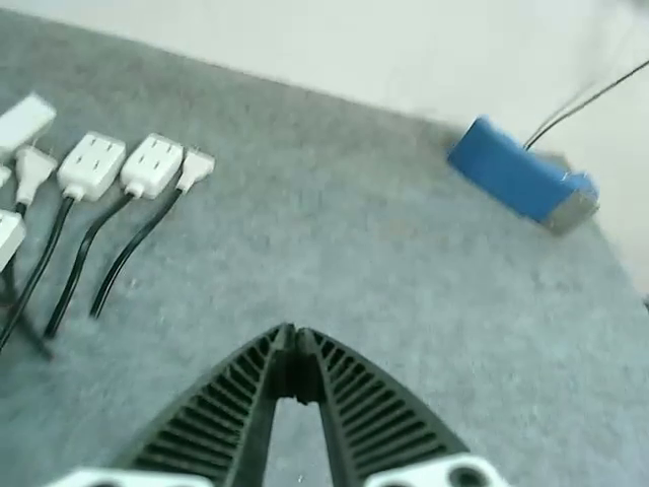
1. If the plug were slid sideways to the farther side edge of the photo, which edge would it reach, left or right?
Right.
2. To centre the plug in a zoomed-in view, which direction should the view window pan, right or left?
Left.
